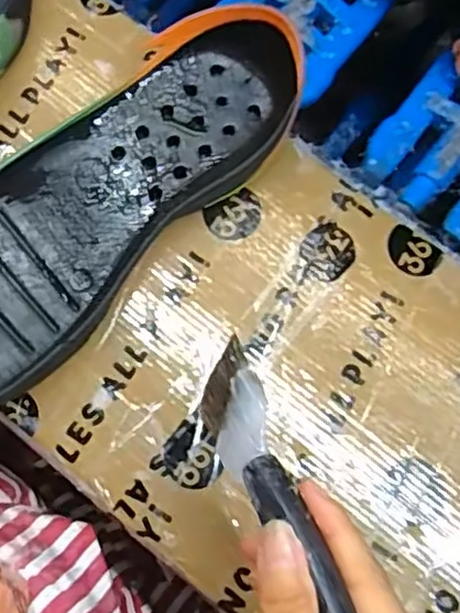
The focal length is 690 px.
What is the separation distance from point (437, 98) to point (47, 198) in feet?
0.90

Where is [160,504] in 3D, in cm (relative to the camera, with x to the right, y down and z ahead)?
(-3.8, 10.4, 36.5)

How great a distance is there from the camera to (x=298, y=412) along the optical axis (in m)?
0.38

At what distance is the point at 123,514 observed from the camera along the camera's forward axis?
0.36m

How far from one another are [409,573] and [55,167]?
0.29 metres

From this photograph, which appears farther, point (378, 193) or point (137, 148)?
point (378, 193)

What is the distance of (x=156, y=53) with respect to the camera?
1.240 ft

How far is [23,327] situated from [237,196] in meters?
0.14

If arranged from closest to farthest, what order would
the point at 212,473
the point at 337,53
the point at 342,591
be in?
the point at 342,591
the point at 212,473
the point at 337,53

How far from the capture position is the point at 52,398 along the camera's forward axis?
370 mm

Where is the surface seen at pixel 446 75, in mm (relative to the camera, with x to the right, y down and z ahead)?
(146, -158, 481)

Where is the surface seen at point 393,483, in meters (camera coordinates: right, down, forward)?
(0.086, 0.095, 0.383)

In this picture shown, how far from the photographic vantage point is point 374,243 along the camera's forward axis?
0.41m

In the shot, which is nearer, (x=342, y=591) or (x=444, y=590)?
(x=342, y=591)

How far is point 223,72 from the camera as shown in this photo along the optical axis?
15.54 inches

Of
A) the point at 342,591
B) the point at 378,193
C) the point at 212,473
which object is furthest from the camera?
the point at 378,193

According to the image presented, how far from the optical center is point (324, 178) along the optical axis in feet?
1.37

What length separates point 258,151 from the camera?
0.37 meters

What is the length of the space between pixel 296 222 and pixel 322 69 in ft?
0.44

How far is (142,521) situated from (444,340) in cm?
19.4

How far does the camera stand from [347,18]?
491mm

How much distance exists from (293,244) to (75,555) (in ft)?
0.70

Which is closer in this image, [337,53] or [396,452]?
[396,452]
